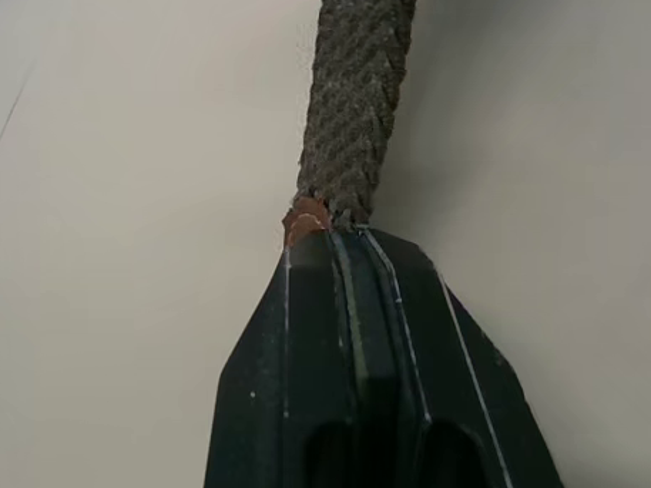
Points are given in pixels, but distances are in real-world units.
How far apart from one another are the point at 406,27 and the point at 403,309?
0.057m

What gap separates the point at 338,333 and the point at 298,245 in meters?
0.020

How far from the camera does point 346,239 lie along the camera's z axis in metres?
0.080

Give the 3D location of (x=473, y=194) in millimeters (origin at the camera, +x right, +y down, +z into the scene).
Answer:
(28, -9, 106)

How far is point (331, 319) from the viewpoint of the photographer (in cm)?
6.5

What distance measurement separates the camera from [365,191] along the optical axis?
0.098 meters

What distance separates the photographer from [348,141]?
3.87 inches

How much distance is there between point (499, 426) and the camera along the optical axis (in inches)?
2.25

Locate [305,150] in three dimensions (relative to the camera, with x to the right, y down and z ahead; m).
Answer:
(-0.004, -0.018, 0.105)

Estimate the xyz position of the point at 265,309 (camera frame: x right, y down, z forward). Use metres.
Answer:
(-0.007, 0.008, 0.069)

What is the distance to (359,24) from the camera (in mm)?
100

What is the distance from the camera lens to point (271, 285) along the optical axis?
0.073m

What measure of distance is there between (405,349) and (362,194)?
0.132 feet

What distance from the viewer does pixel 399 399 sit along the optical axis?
61 mm

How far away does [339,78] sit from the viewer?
3.97 inches
